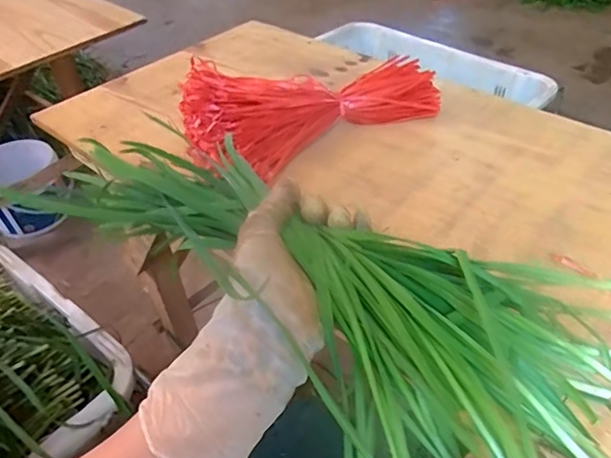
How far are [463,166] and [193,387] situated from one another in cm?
44.8

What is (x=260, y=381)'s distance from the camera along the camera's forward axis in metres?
0.275

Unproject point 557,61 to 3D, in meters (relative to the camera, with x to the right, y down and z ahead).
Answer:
(1.080, -0.717, 2.211)

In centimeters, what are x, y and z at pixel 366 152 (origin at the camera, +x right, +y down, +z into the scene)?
(7.6, -9.4, 64.0)

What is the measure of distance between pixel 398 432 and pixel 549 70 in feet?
7.394

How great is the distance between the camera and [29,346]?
67.8 centimetres

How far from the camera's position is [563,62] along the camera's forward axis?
219.3cm

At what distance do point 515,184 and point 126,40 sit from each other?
88.79 inches

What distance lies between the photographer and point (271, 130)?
0.604 metres

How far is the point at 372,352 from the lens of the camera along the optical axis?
0.289m

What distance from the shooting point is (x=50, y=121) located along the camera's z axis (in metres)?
0.736

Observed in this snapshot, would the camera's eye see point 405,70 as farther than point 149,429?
Yes

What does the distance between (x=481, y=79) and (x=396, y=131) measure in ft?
2.738

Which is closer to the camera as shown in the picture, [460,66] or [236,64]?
[236,64]

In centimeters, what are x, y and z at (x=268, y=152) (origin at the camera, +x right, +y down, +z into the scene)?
(-4.3, -8.9, 60.1)

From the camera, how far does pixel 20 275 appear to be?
0.878m

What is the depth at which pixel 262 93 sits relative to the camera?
63.1 centimetres

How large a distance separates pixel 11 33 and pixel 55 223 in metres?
0.575

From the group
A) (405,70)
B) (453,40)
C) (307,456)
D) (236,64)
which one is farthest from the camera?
(453,40)

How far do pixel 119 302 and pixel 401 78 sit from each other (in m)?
1.011

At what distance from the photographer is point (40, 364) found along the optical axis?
739mm

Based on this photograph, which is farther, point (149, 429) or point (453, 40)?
point (453, 40)

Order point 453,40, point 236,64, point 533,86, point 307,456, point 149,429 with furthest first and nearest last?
point 453,40
point 533,86
point 236,64
point 307,456
point 149,429
